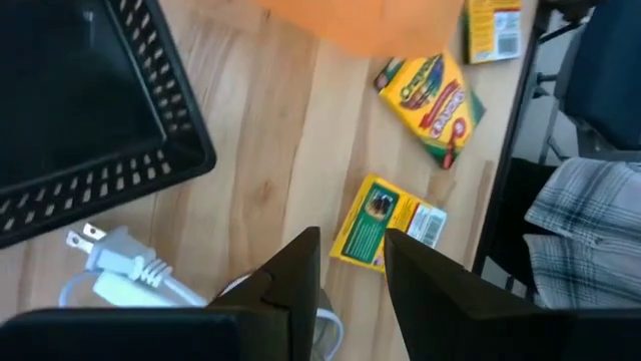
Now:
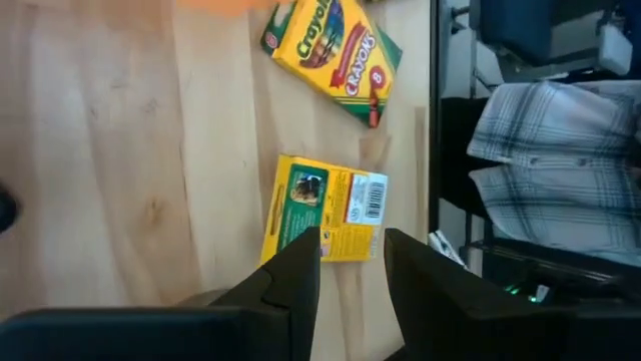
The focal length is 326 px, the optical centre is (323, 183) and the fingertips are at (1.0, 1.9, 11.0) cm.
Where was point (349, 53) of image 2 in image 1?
[440, 103]
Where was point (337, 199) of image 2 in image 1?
[400, 220]
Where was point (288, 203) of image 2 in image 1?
[361, 212]
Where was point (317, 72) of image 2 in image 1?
[412, 113]
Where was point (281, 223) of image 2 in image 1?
[353, 226]
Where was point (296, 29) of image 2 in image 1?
[404, 76]
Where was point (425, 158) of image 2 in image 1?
[483, 209]
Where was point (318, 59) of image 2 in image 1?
[415, 103]
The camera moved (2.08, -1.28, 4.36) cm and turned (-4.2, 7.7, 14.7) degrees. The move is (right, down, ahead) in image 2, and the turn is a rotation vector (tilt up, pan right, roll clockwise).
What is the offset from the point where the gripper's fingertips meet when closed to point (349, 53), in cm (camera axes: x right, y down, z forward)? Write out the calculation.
Match in image 1: (440, 103)
Lens distortion: small
Without the rotation = (440, 103) rotated by (4.2, -7.7, -14.7) degrees = (369, 59)
Parallax in x = 369 - 349 = 20 px
Pixels from centre = 369 - 323 = 46 px
Depth = (focal length * move right - pixels from centre * move ahead) / parallax = (326 * 2.08 - 46 * 4.36) / 20 = (678.08 - 200.56) / 20 = 477.52 / 20 = 23.9 cm
Right of the camera = (x - centre x) * depth / focal length = (349 - 323) * 23.9 / 326 = 1.9 cm
Down from the camera = (y - centre y) * depth / focal length = (53 - 183) * 23.9 / 326 = -9.5 cm
From the fingertips = (right, down, depth) - fingertips = (1.9, -9.5, 23.9) - (1.0, 1.9, 11.0) = (0.9, -11.4, 12.9) cm
Would closing now pinch that exact spot? no
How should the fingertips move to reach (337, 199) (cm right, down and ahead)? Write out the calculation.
Match in image 1: (400, 220)
Lens distortion: small
Without the rotation = (400, 220) rotated by (4.2, -7.7, -14.7) degrees = (359, 181)
Parallax in x = 359 - 337 = 22 px
Pixels from centre = 359 - 323 = 36 px
Depth = (focal length * move right - pixels from centre * move ahead) / parallax = (326 * 2.08 - 36 * 4.36) / 22 = (678.08 - 156.96) / 22 = 521.12 / 22 = 23.7 cm
Right of the camera = (x - centre x) * depth / focal length = (337 - 323) * 23.7 / 326 = 1.0 cm
Down from the camera = (y - centre y) * depth / focal length = (199 - 183) * 23.7 / 326 = 1.2 cm
From the fingertips = (right, down, depth) - fingertips = (1.0, 1.2, 23.7) - (1.0, 1.9, 11.0) = (0.0, -0.7, 12.7) cm
Would closing now pinch that exact spot? no
